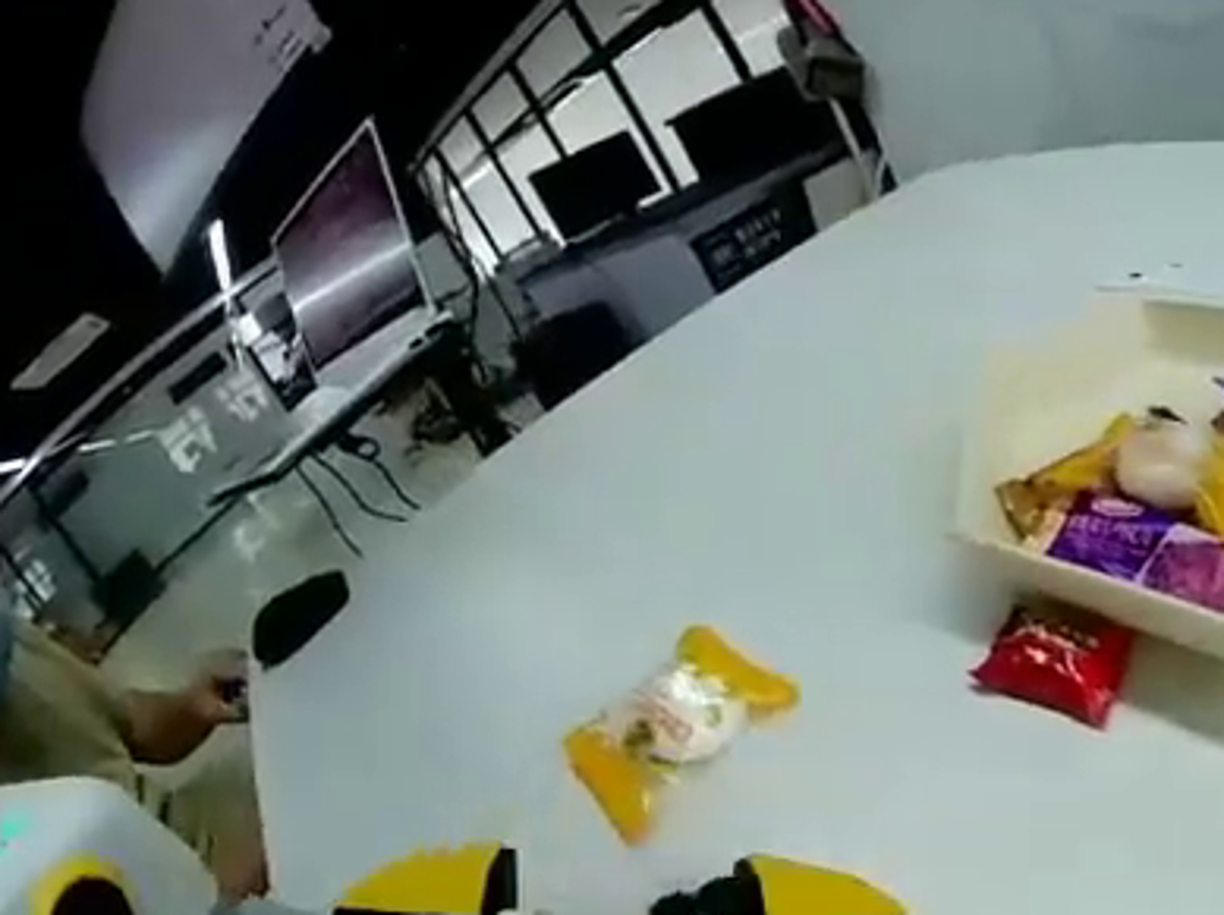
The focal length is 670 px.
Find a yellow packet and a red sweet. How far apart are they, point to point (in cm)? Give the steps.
Yellow packet: pixel (712, 693), depth ≈ 21.0 cm
Red sweet: pixel (1055, 655), depth ≈ 15.7 cm
Offset across the image ≈ 9.5 cm
Depth offset = 21.0 - 15.7 = 5.3 cm
Total distance = √(offset across the image² + depth offset²) = √(9.5² + 5.3²) = 10.9 cm
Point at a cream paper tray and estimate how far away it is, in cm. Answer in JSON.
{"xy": [1137, 350], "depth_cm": 23.1}
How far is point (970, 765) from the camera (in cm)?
15.9
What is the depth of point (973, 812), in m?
0.148
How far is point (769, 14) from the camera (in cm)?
253.3
